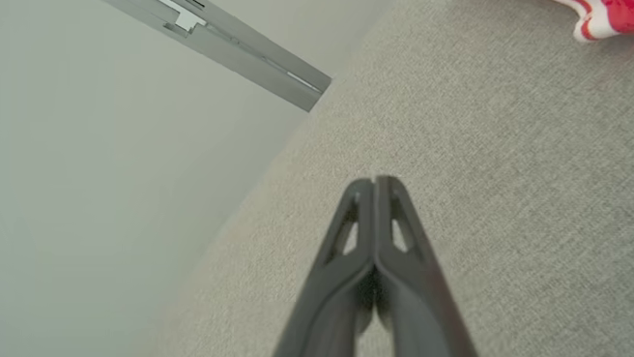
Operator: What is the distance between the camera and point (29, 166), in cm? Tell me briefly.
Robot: The distance between the lens and point (29, 166) is 75.7 centimeters.
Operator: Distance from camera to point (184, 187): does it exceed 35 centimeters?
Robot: yes
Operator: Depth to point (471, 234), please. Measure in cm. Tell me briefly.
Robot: From the lens, point (471, 234) is about 21.2 centimeters away.
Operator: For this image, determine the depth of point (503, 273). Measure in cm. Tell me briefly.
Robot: Relative to the camera, point (503, 273) sits at a depth of 19.1 centimeters.
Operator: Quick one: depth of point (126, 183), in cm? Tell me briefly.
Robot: The camera is separated from point (126, 183) by 79.6 centimeters.
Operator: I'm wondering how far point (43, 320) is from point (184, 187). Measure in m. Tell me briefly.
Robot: The Euclidean distance from point (184, 187) to point (43, 320) measures 0.421 meters.
